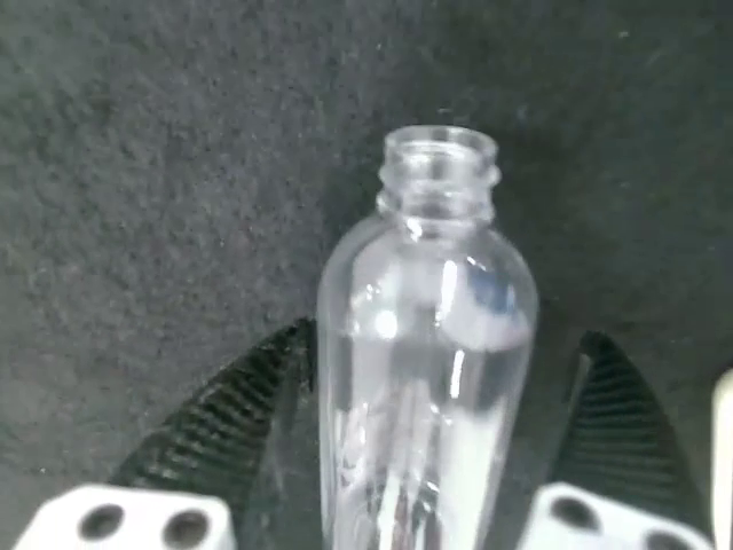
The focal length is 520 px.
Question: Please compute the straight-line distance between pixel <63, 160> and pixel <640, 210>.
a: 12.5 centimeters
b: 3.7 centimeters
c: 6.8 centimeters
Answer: a

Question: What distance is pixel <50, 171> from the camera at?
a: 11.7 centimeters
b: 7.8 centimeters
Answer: a

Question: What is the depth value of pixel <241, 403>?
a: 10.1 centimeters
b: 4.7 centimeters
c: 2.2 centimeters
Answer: a

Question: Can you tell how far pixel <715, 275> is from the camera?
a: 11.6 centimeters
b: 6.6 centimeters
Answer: a

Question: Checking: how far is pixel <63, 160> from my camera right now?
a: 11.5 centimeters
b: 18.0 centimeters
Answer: a

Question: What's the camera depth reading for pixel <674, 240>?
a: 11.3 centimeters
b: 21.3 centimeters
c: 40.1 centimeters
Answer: a

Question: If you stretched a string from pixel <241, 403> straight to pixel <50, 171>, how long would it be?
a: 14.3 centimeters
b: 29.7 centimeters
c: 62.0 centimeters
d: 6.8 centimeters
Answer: d

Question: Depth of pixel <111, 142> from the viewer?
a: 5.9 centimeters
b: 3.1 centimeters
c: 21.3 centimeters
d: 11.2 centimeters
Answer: d

